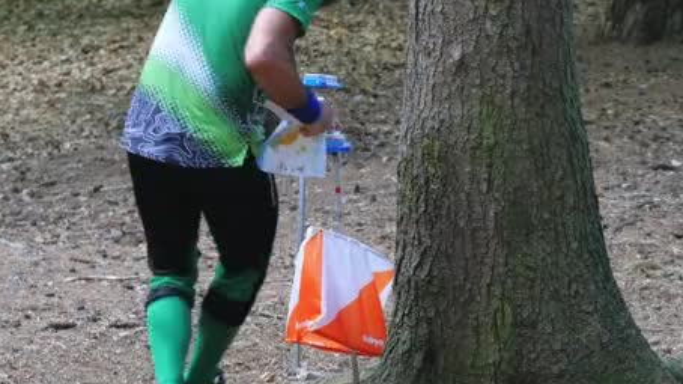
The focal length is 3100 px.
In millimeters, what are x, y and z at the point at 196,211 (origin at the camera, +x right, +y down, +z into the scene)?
(-391, 53, 8355)

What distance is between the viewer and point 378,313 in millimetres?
8481

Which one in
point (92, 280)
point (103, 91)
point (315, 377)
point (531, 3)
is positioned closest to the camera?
point (531, 3)

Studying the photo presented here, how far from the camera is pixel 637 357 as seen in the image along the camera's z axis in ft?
26.2

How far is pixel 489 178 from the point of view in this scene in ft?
25.5

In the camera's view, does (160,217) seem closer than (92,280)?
Yes

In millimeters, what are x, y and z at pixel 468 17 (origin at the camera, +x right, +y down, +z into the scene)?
(317, -435, 7745)

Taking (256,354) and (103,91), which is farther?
(103,91)

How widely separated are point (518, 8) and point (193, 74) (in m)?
0.89

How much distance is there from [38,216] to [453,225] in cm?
836

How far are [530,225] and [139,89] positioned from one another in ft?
3.80

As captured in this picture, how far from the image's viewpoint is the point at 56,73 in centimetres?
2270

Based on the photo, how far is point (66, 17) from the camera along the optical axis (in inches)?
1061

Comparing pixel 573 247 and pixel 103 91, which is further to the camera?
pixel 103 91

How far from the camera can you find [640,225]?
14185 millimetres

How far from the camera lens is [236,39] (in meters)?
7.91

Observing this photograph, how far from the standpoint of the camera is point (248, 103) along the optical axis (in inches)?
318

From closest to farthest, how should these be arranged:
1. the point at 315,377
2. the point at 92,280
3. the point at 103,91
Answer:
the point at 315,377, the point at 92,280, the point at 103,91

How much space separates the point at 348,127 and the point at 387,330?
9792 mm

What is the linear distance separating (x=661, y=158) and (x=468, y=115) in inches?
357

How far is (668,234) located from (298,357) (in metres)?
4.27

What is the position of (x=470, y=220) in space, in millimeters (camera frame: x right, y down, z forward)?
(324, 72, 7822)

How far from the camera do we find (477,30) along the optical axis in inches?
305
